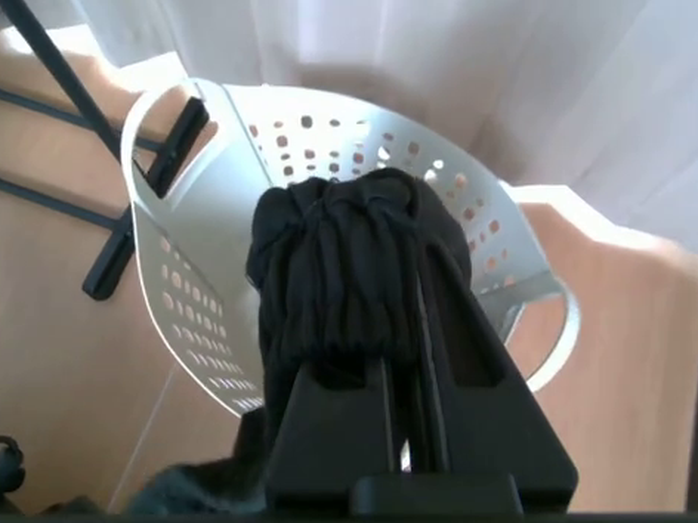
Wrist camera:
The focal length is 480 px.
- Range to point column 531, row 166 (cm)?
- 79.8 cm.
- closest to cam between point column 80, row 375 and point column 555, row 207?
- Point column 80, row 375.
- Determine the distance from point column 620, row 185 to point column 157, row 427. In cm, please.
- 81.0 cm.
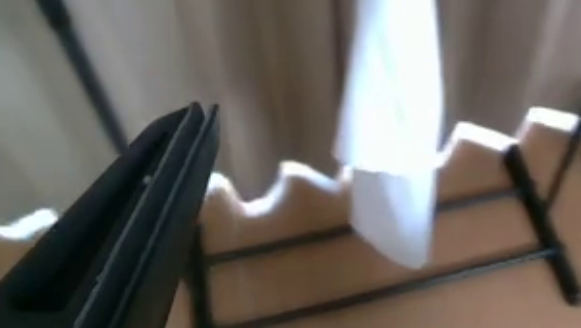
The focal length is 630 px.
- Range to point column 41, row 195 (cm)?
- 140.2 cm.
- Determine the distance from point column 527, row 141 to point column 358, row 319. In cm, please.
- 60.0 cm.
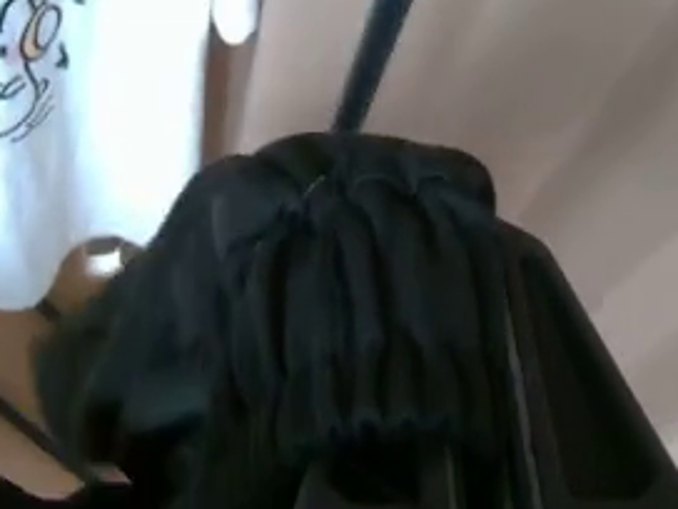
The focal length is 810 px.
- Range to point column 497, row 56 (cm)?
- 68.1 cm.
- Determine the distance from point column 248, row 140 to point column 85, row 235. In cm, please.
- 27.4 cm.
